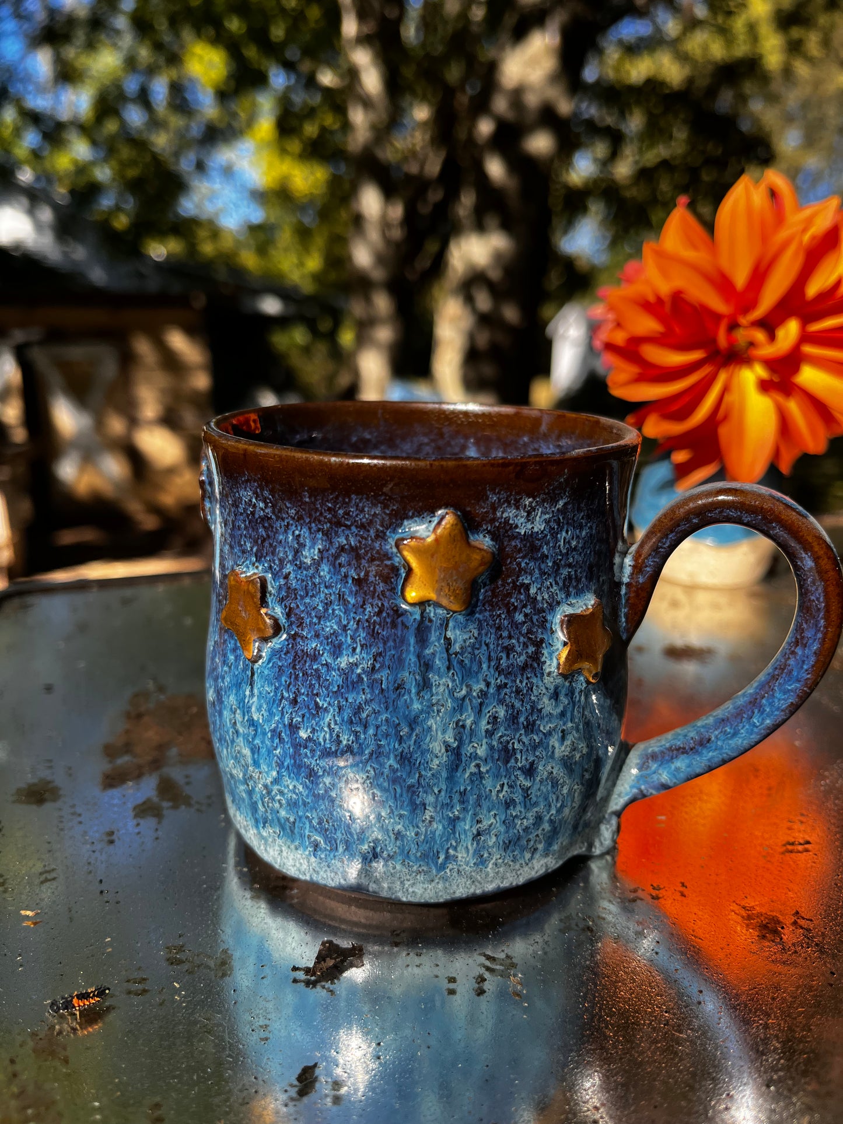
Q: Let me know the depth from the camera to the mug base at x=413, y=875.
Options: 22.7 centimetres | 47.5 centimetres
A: 22.7 centimetres
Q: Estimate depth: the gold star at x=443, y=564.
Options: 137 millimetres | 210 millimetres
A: 210 millimetres
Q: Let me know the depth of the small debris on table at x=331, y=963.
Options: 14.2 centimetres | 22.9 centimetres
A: 22.9 centimetres
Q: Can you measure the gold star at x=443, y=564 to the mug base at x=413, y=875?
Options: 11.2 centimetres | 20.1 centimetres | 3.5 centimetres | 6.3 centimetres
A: 6.3 centimetres
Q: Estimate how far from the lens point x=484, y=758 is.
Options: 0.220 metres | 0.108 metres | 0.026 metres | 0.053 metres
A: 0.220 metres
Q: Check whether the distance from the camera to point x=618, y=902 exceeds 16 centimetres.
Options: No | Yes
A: Yes
